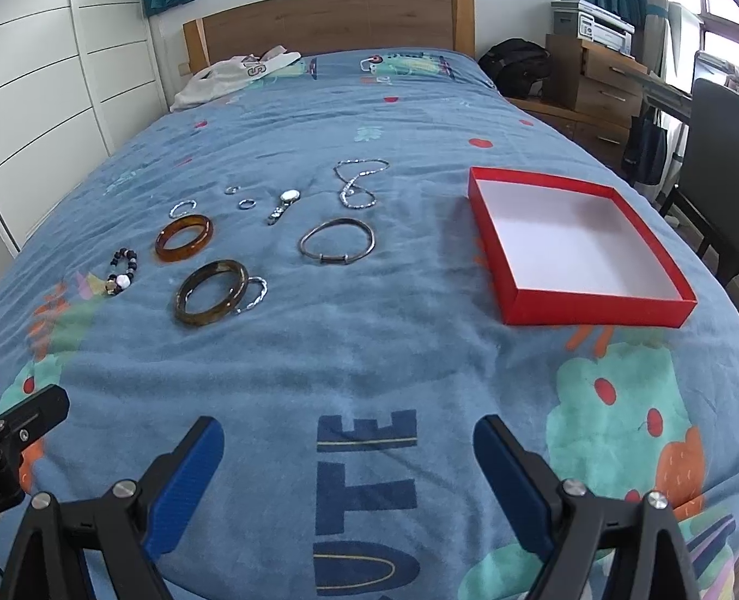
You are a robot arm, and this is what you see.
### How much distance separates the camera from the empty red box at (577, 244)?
31.1 centimetres

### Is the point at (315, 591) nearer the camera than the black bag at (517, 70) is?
yes

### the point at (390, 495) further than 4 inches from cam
yes

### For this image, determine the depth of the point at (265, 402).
20.3 centimetres

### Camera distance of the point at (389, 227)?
32.3 centimetres

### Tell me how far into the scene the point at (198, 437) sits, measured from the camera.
8.8 centimetres

